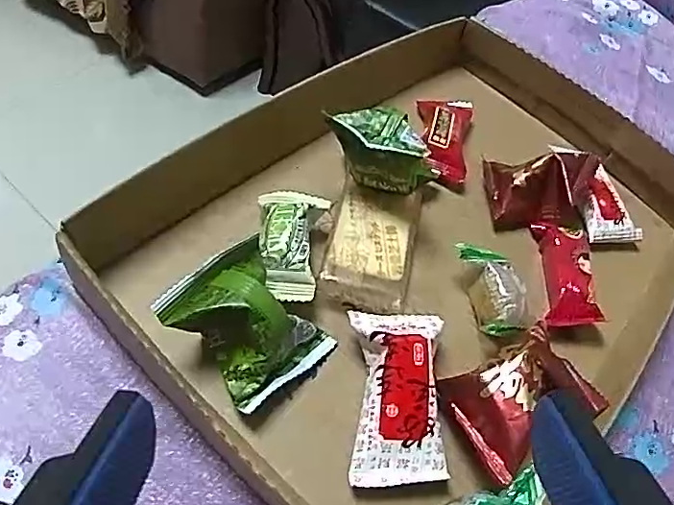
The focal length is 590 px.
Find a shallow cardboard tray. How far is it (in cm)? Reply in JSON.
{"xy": [175, 205], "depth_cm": 26.0}
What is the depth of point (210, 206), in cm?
27.6
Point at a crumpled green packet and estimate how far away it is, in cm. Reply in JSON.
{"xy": [242, 330], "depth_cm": 21.4}
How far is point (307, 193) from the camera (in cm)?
29.2
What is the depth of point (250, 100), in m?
1.558
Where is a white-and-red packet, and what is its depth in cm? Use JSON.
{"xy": [397, 412], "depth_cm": 20.9}
